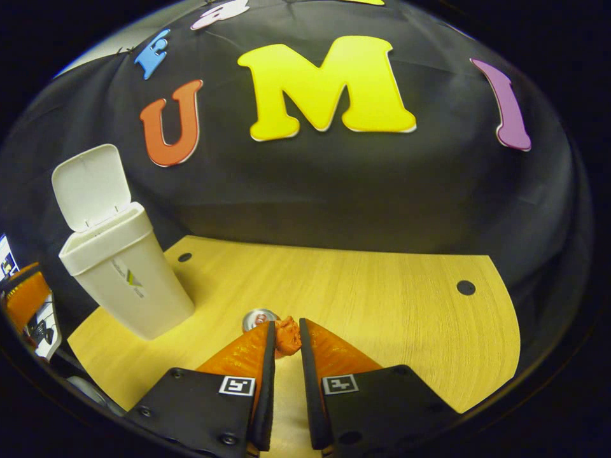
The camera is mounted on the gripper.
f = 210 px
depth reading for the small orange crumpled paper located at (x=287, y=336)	117 mm.
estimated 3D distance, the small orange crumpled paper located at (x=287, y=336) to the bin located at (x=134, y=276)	310 mm.
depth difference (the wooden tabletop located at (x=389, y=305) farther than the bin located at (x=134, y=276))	137 mm.
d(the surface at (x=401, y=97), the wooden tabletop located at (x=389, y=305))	494 mm.
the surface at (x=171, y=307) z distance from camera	323 mm.
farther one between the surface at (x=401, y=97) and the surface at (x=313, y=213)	The surface at (x=313, y=213).
